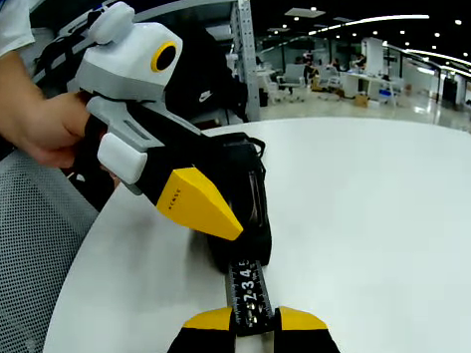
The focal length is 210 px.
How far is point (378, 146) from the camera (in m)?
0.347
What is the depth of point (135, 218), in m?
0.234
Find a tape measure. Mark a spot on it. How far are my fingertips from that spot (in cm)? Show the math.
Where the fingertips would meet: pixel (262, 298), depth ≈ 12.5 cm
Tape measure: pixel (249, 295), depth ≈ 12.0 cm
Forward = object depth - fingertip depth = 12.0 - 12.5 = -0.5 cm
Right of the fingertips ≈ -0.8 cm
Down from the fingertips ≈ -0.4 cm
Straight-line distance = √(forward² + right² + down²) = √((-0.5)² + (-0.8)² + (-0.4)²) = 1.0 cm
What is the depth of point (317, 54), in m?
4.630
